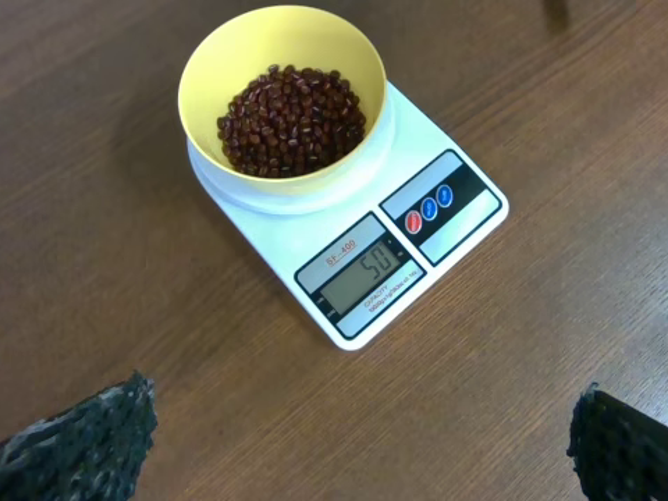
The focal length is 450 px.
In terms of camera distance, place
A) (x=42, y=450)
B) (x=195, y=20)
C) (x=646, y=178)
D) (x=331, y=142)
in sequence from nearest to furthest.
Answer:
(x=42, y=450) → (x=331, y=142) → (x=646, y=178) → (x=195, y=20)

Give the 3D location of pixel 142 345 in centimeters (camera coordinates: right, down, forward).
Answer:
(-12.5, 6.3, 30.6)

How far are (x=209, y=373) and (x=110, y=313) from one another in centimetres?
8.1

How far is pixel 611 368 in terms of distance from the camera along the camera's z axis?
278mm

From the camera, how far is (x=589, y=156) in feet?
1.072

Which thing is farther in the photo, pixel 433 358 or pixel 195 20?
pixel 195 20

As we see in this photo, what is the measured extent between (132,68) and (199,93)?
143 millimetres

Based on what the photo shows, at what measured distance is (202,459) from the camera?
0.918 feet

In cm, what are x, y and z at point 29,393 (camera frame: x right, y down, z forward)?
(-19.3, 9.1, 30.1)

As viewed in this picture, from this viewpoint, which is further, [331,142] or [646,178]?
[646,178]

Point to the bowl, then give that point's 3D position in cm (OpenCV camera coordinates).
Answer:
[202,70], at (-7.9, -10.9, 27.9)

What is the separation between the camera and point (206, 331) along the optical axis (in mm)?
305

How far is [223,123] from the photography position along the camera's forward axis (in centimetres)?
29.7

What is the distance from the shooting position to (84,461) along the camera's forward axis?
7.7 centimetres

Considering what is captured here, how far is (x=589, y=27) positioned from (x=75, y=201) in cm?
43.4

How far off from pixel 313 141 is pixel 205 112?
0.068m

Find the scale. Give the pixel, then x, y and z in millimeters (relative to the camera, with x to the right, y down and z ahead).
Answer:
[459,237], at (84, -9, 297)

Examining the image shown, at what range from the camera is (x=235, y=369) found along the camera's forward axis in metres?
0.296

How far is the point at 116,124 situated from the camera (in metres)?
0.365
